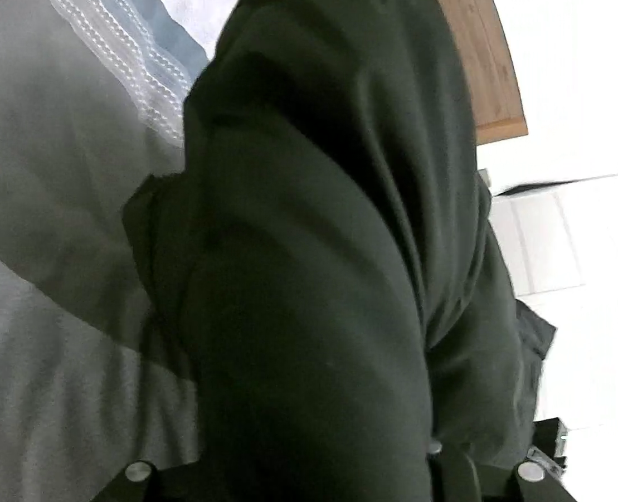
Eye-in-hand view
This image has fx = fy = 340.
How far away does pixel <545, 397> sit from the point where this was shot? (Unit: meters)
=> 1.255
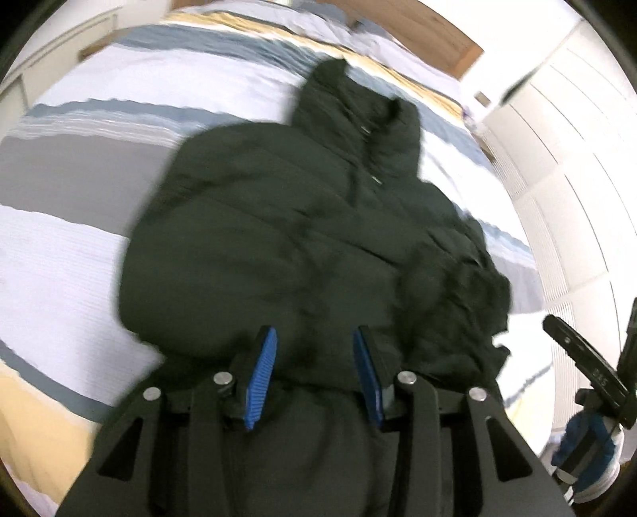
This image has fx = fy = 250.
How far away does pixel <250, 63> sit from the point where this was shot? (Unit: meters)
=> 0.447
